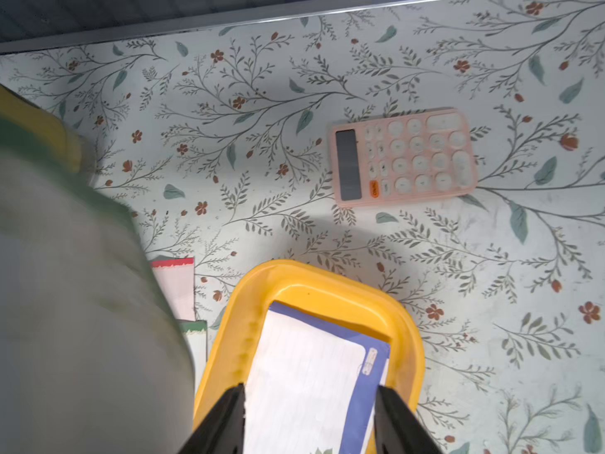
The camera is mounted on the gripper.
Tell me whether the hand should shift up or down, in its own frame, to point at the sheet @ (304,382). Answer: down
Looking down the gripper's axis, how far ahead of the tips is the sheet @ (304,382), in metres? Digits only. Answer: 0.122
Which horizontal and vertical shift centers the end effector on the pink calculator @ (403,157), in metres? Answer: 0.089 to the right, 0.034 up
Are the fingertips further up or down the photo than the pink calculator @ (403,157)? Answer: down
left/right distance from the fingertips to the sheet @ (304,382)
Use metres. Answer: 0.010 to the left
